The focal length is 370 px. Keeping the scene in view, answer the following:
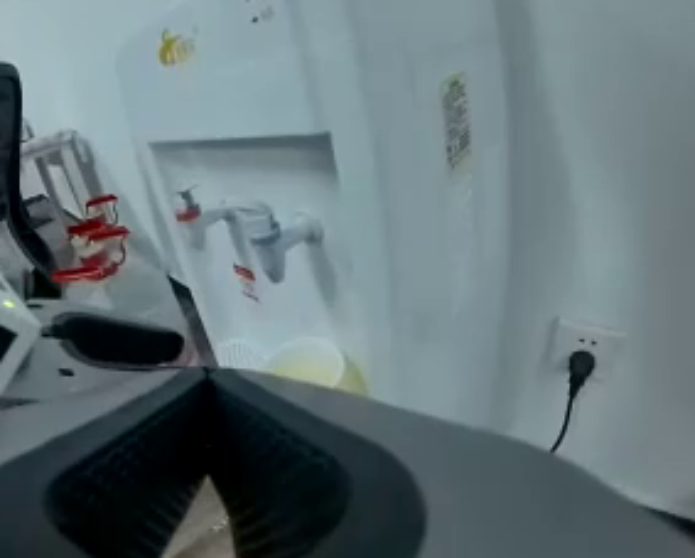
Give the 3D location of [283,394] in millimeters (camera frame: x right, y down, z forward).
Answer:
(-15, 30, 98)

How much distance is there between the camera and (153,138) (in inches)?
11.36

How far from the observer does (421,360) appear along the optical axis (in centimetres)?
31.9

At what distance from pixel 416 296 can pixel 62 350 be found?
21.9cm

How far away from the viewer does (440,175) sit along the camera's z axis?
25.6 cm

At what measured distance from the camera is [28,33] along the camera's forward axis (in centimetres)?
101.4

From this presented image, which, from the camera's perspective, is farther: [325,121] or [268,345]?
[268,345]

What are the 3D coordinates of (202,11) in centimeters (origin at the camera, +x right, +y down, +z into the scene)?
(-7.9, -16.0, 17.3)

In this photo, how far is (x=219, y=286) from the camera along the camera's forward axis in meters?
0.402

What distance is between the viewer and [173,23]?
19.1cm

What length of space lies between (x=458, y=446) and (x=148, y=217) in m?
1.268

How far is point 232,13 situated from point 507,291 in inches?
18.42

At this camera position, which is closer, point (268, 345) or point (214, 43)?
point (214, 43)

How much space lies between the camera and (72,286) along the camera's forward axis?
57.8 cm

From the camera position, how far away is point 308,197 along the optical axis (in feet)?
0.818

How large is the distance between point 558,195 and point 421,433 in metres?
0.402

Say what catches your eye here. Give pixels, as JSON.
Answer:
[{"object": "cup", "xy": [318, 369]}]

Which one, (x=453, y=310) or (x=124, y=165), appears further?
(x=124, y=165)
